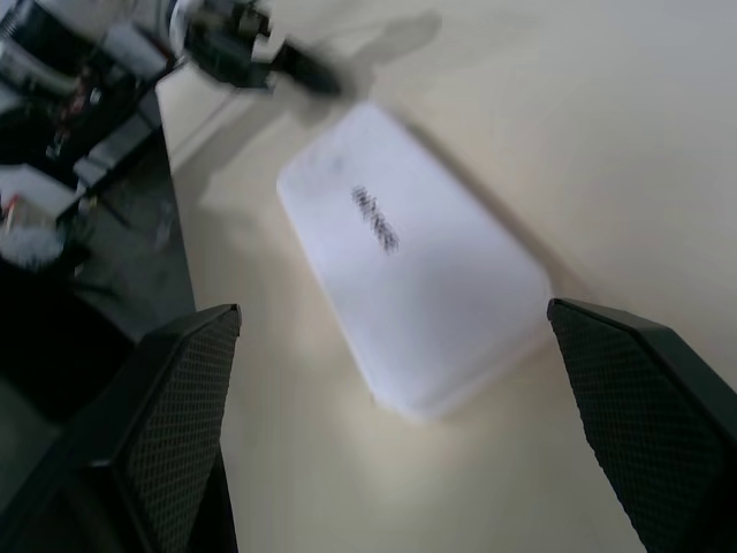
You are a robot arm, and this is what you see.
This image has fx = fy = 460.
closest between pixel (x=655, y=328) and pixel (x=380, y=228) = Pixel (x=655, y=328)
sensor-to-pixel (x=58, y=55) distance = 314 millimetres
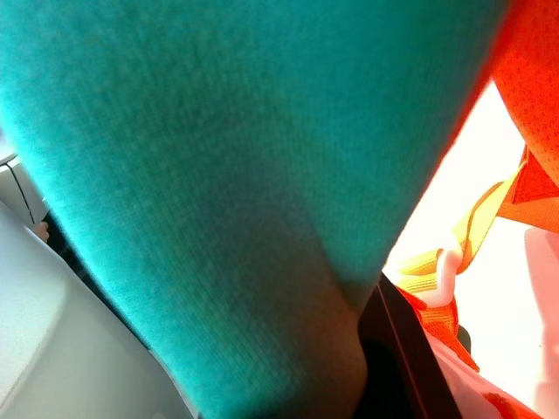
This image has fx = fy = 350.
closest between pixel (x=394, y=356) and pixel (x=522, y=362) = Pixel (x=394, y=356)
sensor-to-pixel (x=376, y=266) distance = 64 millimetres
